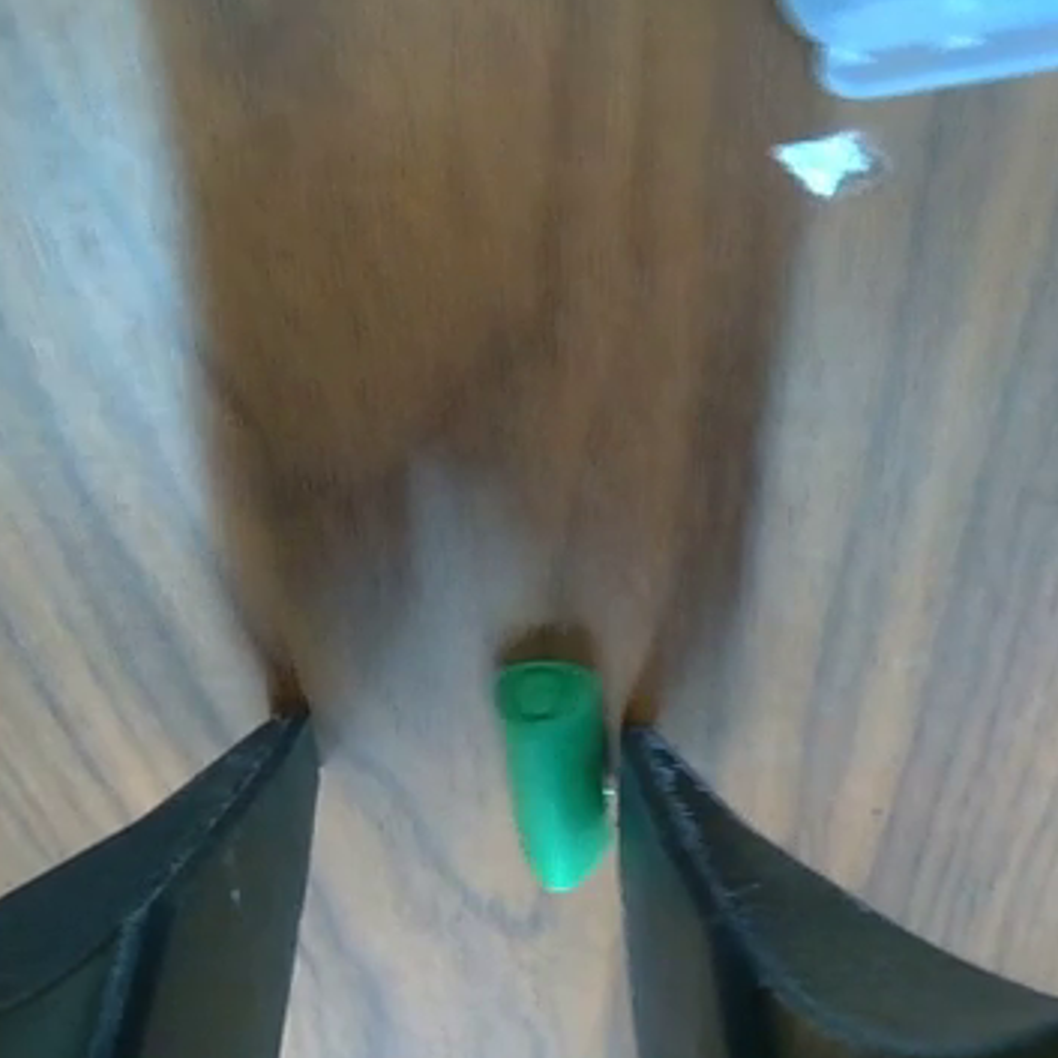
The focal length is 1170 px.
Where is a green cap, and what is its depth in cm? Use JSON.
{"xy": [543, 699], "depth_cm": 14.0}
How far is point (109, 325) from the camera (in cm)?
11.2
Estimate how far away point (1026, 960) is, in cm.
18.2
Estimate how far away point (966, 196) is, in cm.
10.4
